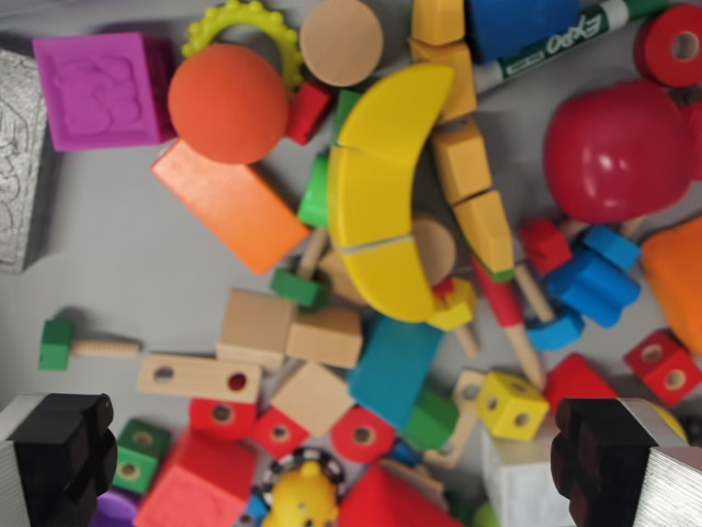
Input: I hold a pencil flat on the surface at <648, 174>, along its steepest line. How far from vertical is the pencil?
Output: Roughly 87°.
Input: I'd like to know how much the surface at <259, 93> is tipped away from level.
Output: Roughly 42°.
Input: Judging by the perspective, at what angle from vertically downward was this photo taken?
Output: Roughly 18°.
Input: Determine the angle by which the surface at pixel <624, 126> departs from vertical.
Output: Roughly 65°.
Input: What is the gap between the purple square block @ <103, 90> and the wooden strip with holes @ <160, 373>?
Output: Roughly 5.8 inches.
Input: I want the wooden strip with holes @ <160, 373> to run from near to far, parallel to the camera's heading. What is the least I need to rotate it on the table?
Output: Roughly 81°.
